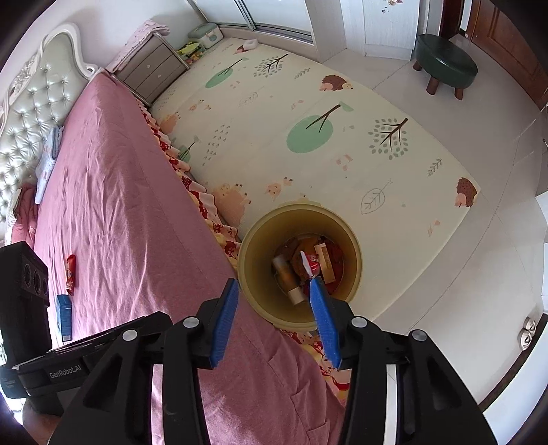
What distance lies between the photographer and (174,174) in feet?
1.945

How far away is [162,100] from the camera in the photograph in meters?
1.170

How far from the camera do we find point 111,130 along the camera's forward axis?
44.0 cm

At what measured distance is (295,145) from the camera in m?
0.796

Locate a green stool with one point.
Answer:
[445,65]

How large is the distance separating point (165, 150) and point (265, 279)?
0.660m

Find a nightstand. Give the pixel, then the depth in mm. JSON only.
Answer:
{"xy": [151, 68], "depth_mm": 961}

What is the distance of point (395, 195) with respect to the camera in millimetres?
655

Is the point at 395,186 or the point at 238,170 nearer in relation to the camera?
the point at 395,186

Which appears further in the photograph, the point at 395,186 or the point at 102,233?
the point at 395,186

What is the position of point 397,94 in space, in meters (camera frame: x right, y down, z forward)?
(0.586, -0.632, 0.702)

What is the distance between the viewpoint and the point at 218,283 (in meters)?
0.367

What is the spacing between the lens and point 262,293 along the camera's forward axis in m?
0.532

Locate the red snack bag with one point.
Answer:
(310, 262)

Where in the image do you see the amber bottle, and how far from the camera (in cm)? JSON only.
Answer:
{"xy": [286, 274], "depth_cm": 67.9}

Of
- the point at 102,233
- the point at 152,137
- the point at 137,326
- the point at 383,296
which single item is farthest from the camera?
the point at 152,137

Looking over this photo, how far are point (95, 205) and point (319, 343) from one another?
0.638m

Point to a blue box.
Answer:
[63,317]

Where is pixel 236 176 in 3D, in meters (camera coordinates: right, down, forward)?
(-0.150, -0.222, 0.849)

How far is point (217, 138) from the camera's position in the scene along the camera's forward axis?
0.918m

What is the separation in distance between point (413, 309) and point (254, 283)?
1.850 feet

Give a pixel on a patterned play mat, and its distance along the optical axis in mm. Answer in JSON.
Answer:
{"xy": [308, 137], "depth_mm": 785}

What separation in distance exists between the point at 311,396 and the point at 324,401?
3.1cm
